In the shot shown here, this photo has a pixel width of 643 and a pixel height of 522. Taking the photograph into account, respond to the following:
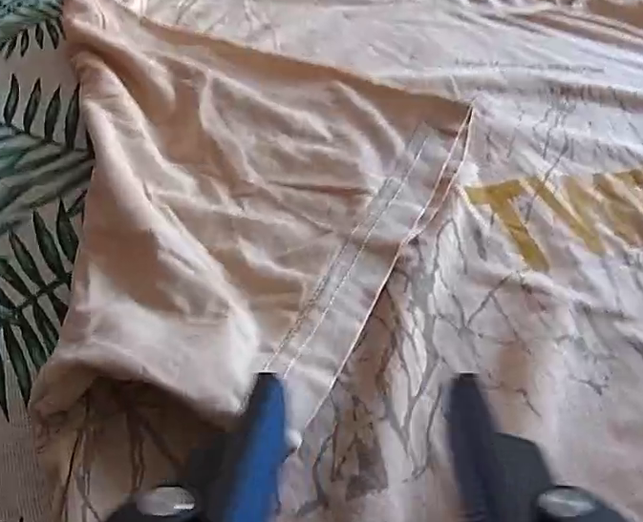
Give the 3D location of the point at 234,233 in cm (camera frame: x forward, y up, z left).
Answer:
(19.8, 0.9, 2.9)

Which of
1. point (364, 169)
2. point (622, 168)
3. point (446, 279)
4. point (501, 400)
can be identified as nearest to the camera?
point (501, 400)

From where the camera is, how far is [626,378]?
0.586 feet

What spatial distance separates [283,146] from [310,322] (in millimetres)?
82

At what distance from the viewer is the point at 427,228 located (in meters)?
0.213

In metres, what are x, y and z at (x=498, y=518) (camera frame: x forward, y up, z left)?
(0.074, -0.036, -0.024)

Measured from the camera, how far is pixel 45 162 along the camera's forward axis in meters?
0.218

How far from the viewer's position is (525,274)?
0.668 ft

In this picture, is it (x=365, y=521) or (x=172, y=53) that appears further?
(x=172, y=53)

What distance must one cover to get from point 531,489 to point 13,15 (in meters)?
0.349

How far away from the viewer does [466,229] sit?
21.6cm

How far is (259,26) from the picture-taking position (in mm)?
296

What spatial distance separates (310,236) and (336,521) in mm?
98

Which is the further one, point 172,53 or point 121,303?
point 172,53

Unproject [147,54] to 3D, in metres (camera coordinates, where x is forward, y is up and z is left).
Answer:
(0.248, 0.092, 0.080)

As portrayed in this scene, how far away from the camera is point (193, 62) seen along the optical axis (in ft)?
0.811

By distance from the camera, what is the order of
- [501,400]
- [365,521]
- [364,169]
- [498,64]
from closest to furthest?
[365,521]
[501,400]
[364,169]
[498,64]

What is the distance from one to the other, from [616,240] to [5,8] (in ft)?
1.161

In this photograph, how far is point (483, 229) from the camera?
0.217m

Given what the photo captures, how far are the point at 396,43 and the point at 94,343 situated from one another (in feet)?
0.756

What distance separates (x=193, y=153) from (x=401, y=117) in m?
0.091

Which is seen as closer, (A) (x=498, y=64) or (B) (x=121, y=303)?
(B) (x=121, y=303)

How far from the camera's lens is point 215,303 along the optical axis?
164 mm
